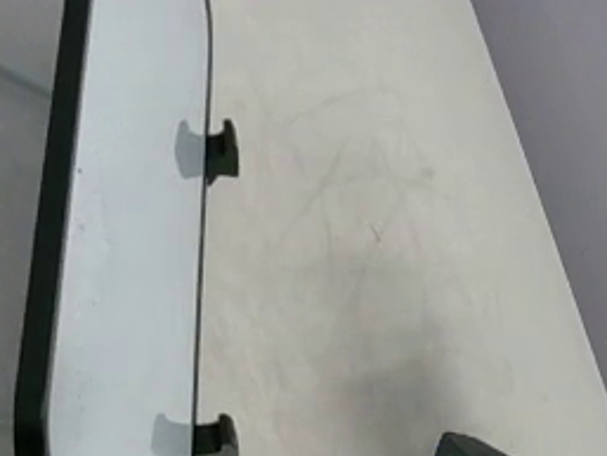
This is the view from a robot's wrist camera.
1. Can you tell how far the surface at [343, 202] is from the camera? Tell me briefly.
The surface at [343, 202] is at a depth of 583 mm.
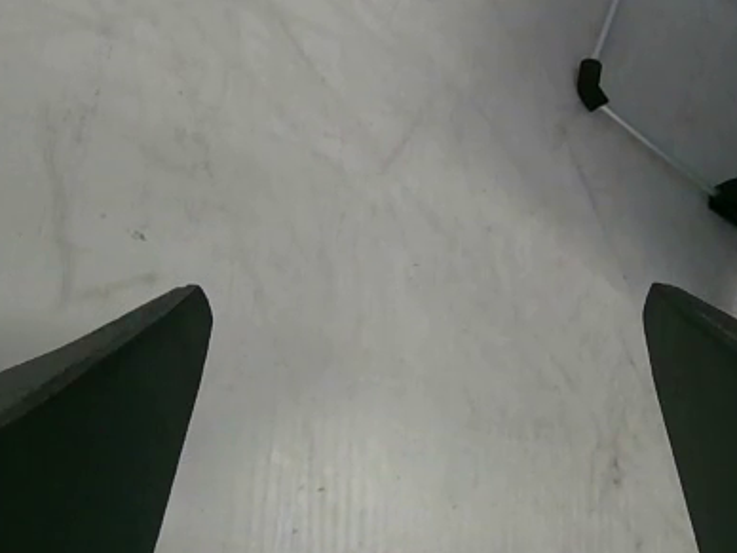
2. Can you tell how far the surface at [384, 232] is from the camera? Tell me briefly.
The surface at [384, 232] is at a depth of 285 mm.
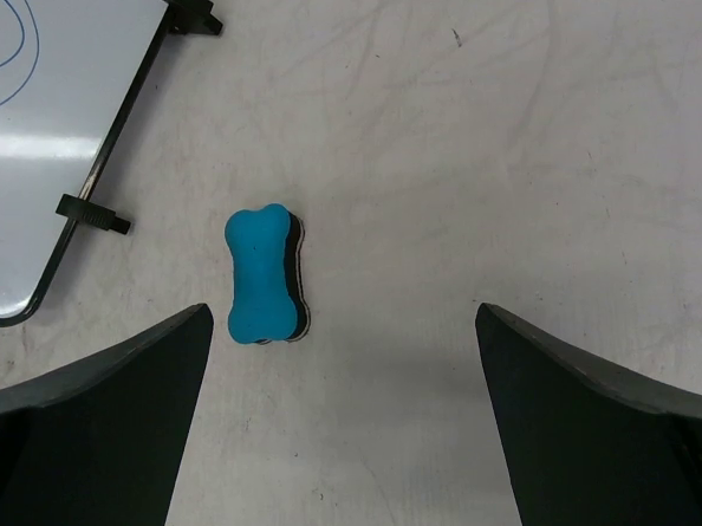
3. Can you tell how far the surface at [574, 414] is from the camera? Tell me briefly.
The surface at [574, 414] is at a depth of 88 mm.
